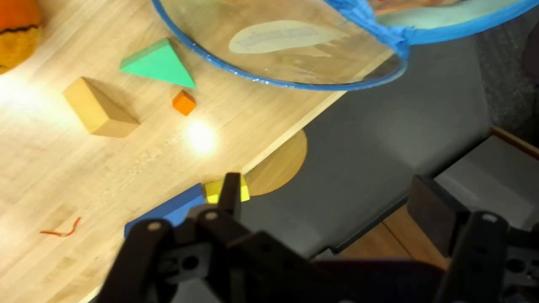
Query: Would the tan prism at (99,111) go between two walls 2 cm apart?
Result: No.
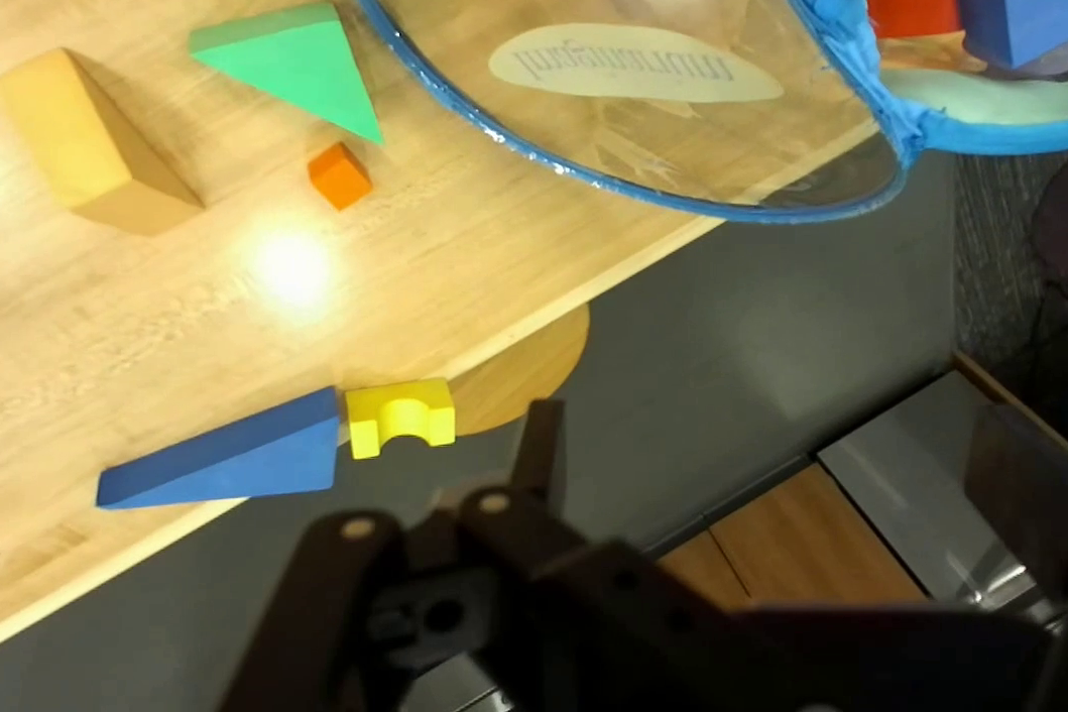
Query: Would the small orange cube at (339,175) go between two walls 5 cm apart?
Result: Yes.
